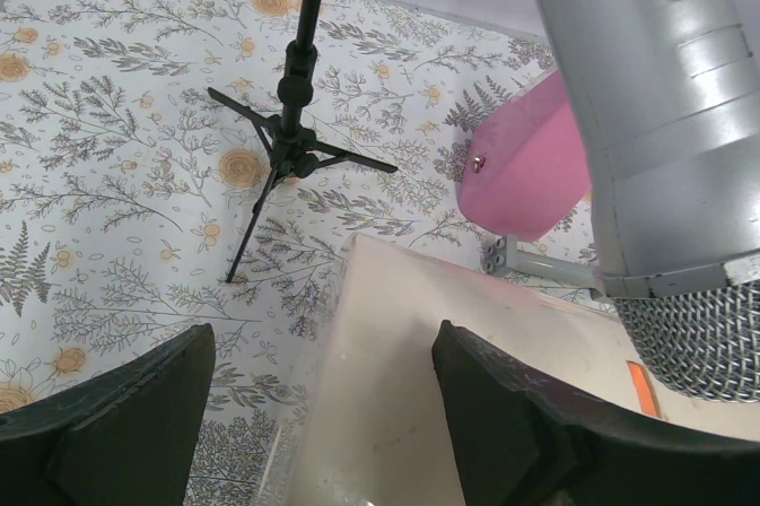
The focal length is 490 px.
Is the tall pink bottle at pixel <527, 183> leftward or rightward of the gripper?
Right
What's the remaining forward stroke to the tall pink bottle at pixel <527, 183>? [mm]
Approximately 235 mm
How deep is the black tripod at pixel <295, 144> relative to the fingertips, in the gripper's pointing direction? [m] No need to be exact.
Approximately 0.23 m
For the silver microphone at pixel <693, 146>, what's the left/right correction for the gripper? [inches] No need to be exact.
Right: 3 in
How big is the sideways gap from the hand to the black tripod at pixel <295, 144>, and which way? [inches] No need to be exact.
Left: 1 in
